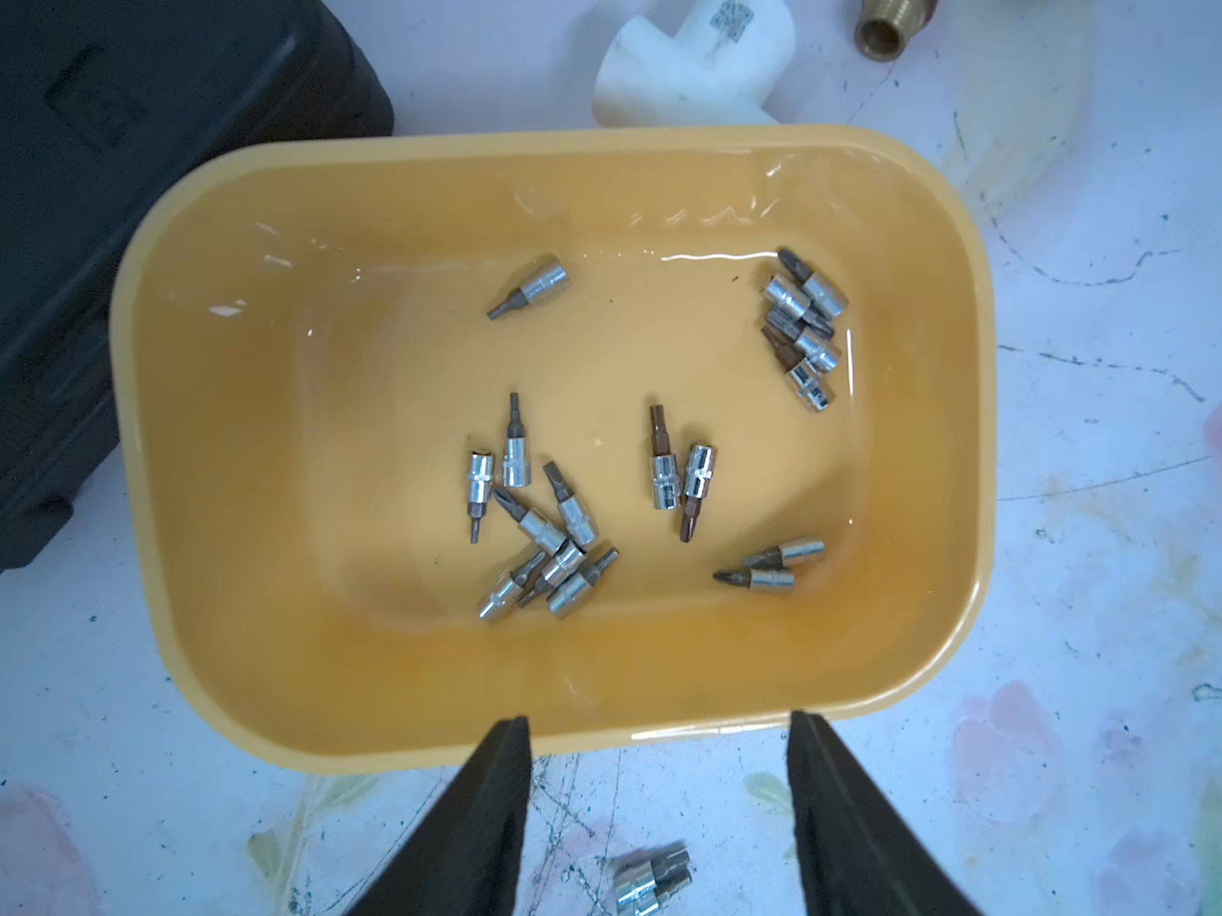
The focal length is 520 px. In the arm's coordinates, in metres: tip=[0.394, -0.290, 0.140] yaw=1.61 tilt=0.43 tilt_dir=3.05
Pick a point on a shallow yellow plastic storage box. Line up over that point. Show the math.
Shallow yellow plastic storage box: pixel (320, 372)
Spot straight below the gripper: (641, 571)
Gap right in the picture ~ -0.120 m
Gap up in the picture ~ 0.075 m
Picture right, in the arm's axes = (cos(yaw), sin(yaw)) = (cos(1.61), sin(1.61)) = (-0.039, 0.999)
Picture up, in the arm's axes = (-sin(yaw), cos(yaw)) = (-0.999, -0.039)
Move = gap right * picture right + gap up * picture up = -0.120 * (-0.039, 0.999) + 0.075 * (-0.999, -0.039) = (-0.070, -0.123) m
Goal = tip + move = (0.394, -0.290) + (-0.070, -0.123) = (0.324, -0.413) m
Distance to move = sqrt((-0.070)**2 + (-0.123)**2) = 0.142 m
Lined up before the move (within 0.02 m)? 0.142 >= 0.02, so no
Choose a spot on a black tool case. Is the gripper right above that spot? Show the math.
Black tool case: pixel (82, 98)
Spot straight below the gripper: (641, 571)
Gap right in the picture ~ -0.144 m
Gap up in the picture ~ 0.134 m
Picture right, in the arm's axes = (cos(yaw), sin(yaw)) = (cos(1.61), sin(1.61)) = (-0.039, 0.999)
Picture up, in the arm's axes = (-sin(yaw), cos(yaw)) = (-0.999, -0.039)
Move = gap right * picture right + gap up * picture up = -0.144 * (-0.039, 0.999) + 0.134 * (-0.999, -0.039) = (-0.128, -0.149) m
Goal = tip + move = (0.394, -0.290) + (-0.128, -0.149) = (0.266, -0.439) m
Distance to move = sqrt((-0.128)**2 + (-0.149)**2) = 0.196 m
Lined up (within 0.02 m)? 0.196 >= 0.02, so no
